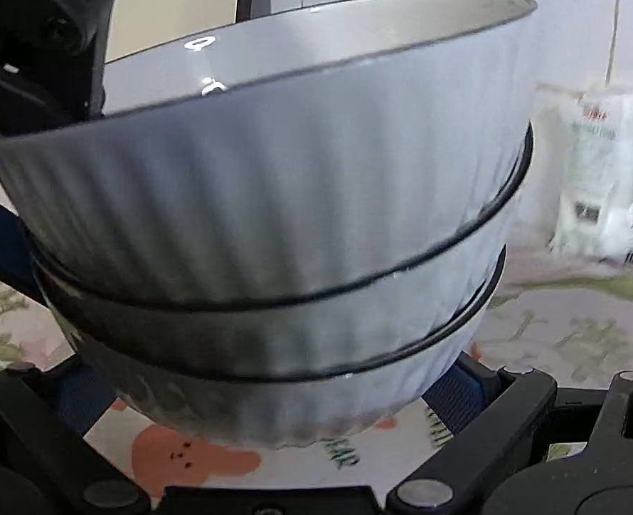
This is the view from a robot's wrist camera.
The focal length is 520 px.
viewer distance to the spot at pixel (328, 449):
20.7 centimeters
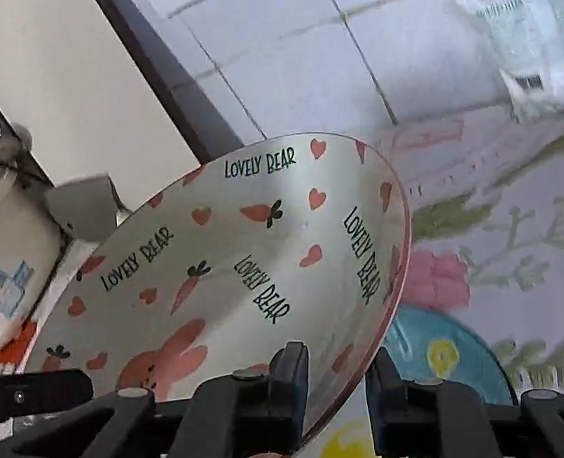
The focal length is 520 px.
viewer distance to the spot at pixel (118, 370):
22.0 centimeters
